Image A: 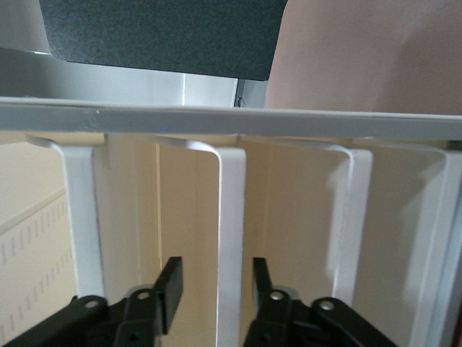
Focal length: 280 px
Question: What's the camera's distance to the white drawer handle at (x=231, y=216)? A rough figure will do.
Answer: 13 centimetres.

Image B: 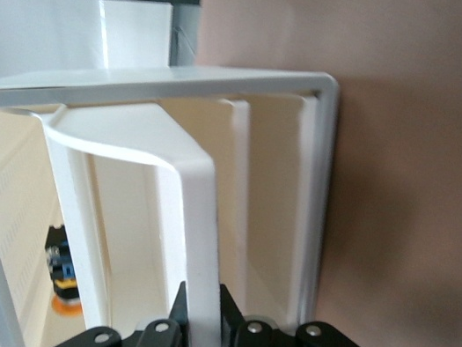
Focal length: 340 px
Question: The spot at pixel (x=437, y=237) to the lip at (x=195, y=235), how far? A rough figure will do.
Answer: 18 centimetres.

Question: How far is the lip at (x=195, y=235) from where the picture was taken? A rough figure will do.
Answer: 12 centimetres.

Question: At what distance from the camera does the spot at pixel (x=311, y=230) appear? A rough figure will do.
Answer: 33 centimetres.

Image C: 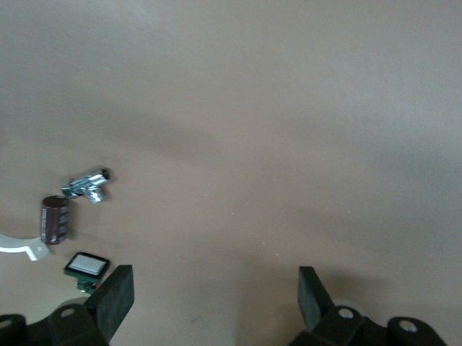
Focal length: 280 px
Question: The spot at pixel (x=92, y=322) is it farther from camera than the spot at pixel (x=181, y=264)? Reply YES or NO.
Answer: NO.

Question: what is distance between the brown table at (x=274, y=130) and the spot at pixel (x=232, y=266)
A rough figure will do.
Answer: 20 centimetres.

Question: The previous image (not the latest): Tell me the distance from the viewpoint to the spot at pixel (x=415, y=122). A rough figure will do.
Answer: 23 centimetres.

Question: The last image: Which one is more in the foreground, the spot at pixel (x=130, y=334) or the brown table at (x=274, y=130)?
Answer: The brown table at (x=274, y=130).

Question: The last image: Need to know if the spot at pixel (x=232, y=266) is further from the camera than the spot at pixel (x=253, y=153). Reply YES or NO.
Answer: YES.

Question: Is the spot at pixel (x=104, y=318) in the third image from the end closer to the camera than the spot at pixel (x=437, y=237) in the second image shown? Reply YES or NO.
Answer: YES.

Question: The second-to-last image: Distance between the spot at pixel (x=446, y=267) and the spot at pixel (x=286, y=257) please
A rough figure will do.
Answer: 17 centimetres.

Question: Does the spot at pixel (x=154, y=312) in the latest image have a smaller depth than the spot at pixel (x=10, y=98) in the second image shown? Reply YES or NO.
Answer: NO.

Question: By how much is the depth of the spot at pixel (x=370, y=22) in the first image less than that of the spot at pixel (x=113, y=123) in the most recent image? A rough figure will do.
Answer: 5 centimetres.

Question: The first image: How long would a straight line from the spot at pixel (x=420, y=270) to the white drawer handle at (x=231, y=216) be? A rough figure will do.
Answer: 15 centimetres.

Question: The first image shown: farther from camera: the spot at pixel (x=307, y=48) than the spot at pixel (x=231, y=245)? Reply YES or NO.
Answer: YES.

